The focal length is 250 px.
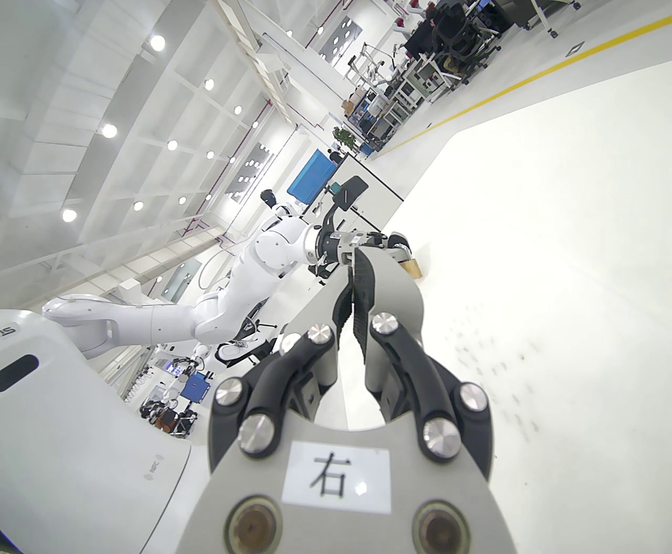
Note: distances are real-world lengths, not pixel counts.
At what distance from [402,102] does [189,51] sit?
11.562ft

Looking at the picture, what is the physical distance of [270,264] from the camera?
0.494 meters

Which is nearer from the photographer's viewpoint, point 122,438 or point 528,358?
point 528,358

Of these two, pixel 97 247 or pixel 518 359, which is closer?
pixel 518 359

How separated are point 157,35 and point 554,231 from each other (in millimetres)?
4516

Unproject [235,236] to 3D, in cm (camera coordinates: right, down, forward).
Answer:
(-244.1, -62.3, 563.6)

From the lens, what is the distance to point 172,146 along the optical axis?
4165mm

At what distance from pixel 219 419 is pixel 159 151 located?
5344 mm

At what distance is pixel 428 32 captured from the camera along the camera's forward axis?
123.34 inches

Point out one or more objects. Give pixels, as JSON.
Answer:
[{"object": "lock", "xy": [410, 267]}]

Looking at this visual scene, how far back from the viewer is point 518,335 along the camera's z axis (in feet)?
0.713

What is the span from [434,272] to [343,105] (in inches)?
200.59

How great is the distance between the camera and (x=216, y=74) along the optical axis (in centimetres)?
407.3

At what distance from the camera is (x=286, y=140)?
555.2 centimetres

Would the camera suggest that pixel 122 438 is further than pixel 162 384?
No

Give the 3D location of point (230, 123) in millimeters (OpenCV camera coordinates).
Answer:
(-2371, -2933, 5136)

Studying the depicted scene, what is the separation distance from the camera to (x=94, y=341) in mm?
483

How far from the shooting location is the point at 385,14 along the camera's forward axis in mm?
4868
